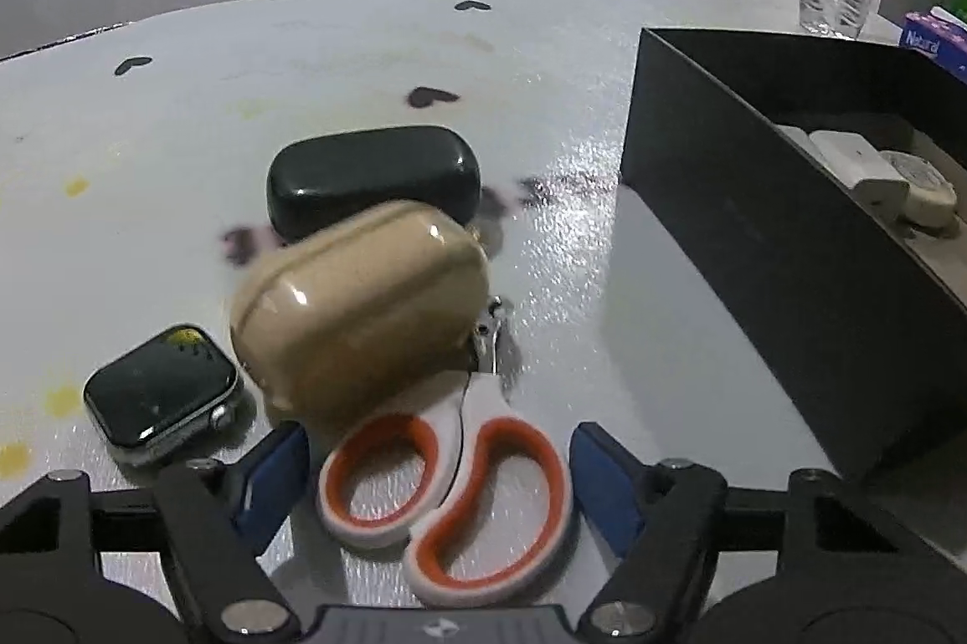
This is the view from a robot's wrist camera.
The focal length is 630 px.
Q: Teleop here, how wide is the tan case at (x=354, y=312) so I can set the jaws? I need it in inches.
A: 1.9in
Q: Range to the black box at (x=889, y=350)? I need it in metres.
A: 0.131m
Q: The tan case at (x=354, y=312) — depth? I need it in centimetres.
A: 15.9cm
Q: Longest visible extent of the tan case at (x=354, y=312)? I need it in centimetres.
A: 7.2cm
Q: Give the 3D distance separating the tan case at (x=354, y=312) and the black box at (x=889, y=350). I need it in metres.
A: 0.141m
